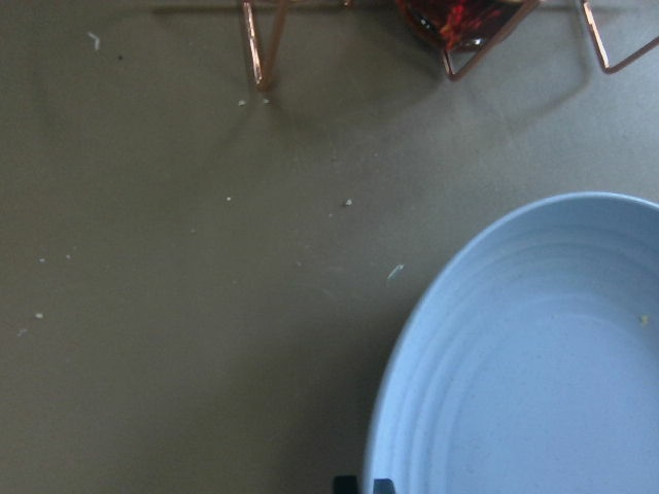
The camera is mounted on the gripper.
Comparing the spot at (603, 273) with the spot at (81, 458), the object at greater depth is the spot at (603, 273).
Going straight from the spot at (66, 121) to the spot at (81, 458) covers 4.8 inches.
The camera sees the spot at (490, 372) at a depth of 7.8 inches.
The spot at (66, 121) has a depth from the camera of 7.1 inches.
In this image, the depth of the spot at (62, 129) is roughly 7.0 inches.
The spot at (310, 286) appears at a camera distance of 7.5 inches.
The estimated depth of the spot at (426, 402) from the camera is 7.3 inches.
